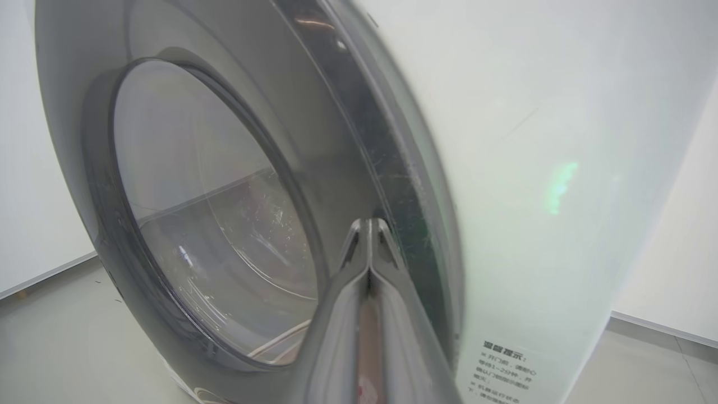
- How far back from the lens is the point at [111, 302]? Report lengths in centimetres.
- 76.3 cm
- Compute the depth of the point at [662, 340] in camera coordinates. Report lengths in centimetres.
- 61.6 cm
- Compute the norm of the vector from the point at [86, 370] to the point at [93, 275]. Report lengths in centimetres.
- 43.7 cm
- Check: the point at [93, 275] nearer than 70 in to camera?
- yes
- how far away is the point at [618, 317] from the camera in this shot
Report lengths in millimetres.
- 673 mm
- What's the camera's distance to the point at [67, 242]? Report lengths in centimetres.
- 76.5 cm
